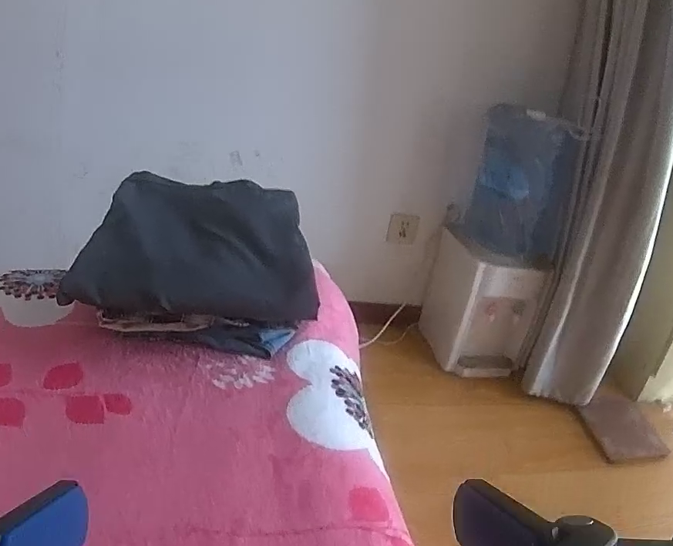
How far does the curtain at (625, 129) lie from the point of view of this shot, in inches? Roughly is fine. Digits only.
48
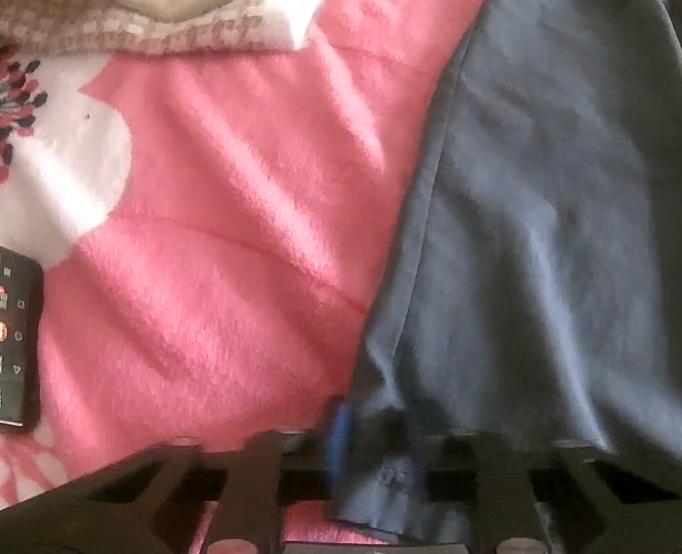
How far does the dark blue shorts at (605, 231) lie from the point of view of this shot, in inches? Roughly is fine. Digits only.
7
